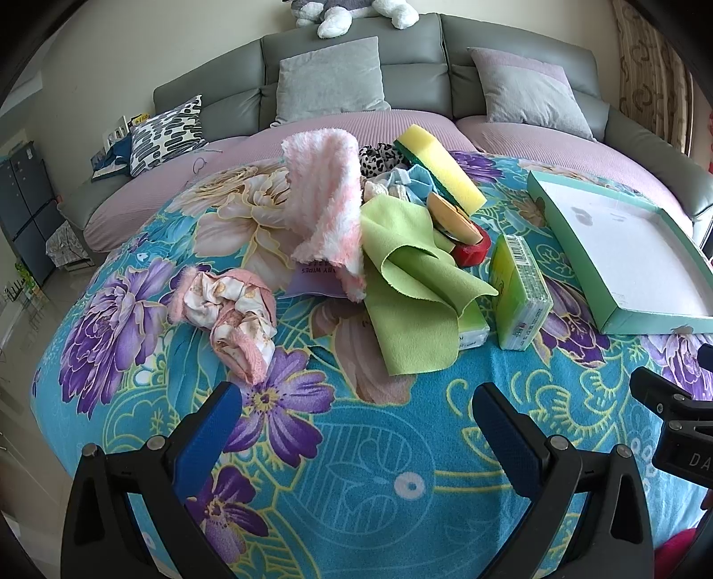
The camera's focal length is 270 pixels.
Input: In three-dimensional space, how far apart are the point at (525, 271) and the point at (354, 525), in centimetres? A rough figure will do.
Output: around 16 cm
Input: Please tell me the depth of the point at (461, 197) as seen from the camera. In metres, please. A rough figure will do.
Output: around 0.22 m
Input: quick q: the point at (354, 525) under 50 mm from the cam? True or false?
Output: false
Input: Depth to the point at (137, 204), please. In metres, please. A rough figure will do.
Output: around 0.66 m
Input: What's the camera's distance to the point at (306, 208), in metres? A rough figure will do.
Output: around 0.20 m
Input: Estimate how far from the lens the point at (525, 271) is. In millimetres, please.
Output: around 136 mm
